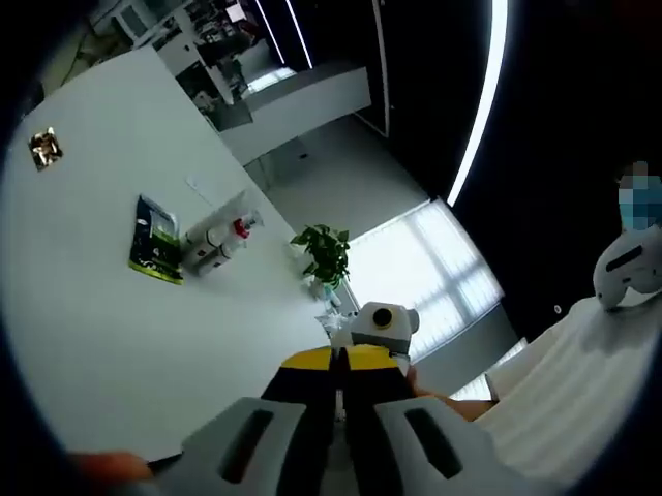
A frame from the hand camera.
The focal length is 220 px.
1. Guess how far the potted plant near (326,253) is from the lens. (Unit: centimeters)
120.4 cm from the camera.
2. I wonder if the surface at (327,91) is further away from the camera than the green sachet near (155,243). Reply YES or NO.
YES.
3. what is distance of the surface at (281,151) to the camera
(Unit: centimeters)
Approximately 353.8 cm.
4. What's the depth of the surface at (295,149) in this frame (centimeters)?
Roughly 351.1 cm from the viewpoint.
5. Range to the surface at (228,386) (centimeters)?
28.1 cm from the camera.
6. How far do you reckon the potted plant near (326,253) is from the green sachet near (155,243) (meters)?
0.963 m
